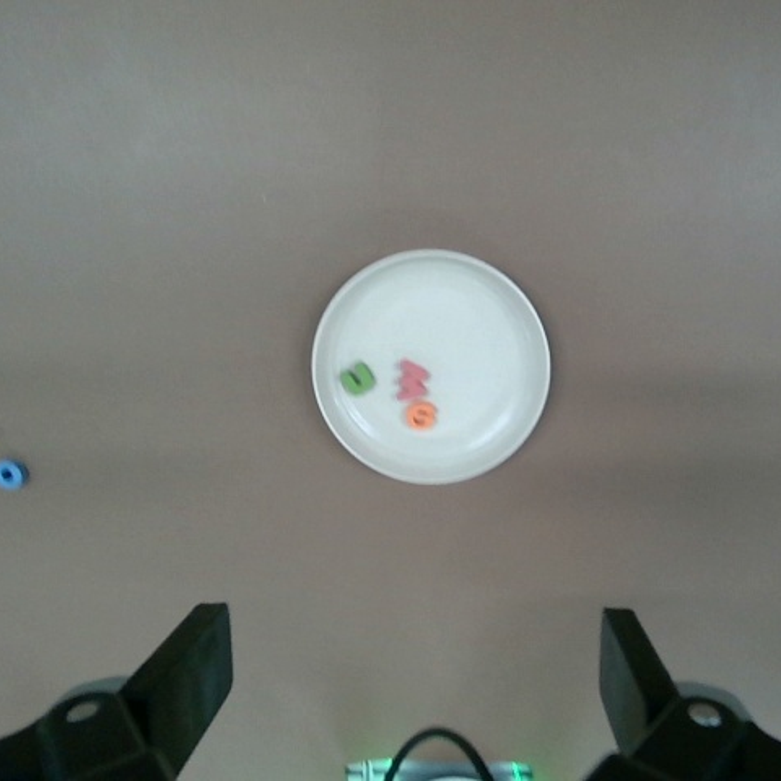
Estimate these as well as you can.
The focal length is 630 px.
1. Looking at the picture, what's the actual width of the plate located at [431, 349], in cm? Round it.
It's about 20 cm across.
